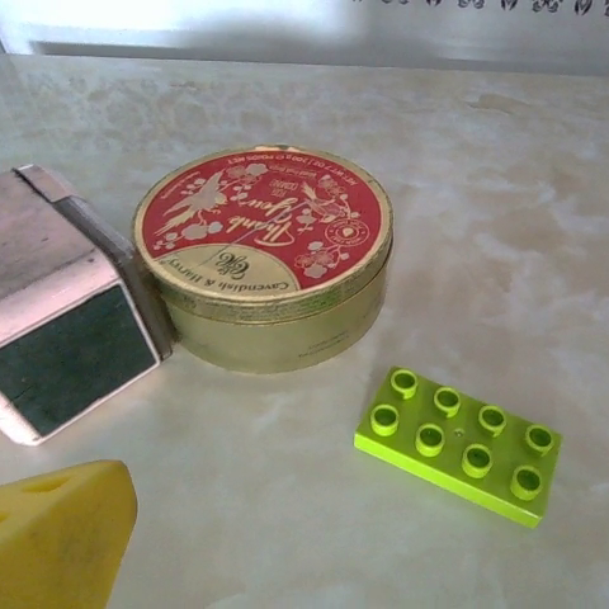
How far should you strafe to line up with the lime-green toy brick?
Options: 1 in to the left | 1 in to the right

1 in to the right

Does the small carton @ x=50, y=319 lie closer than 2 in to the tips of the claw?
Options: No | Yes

No

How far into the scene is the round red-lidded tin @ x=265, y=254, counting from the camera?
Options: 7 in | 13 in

7 in

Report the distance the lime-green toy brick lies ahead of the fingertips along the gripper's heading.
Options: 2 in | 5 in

2 in

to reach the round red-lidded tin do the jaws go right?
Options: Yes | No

No

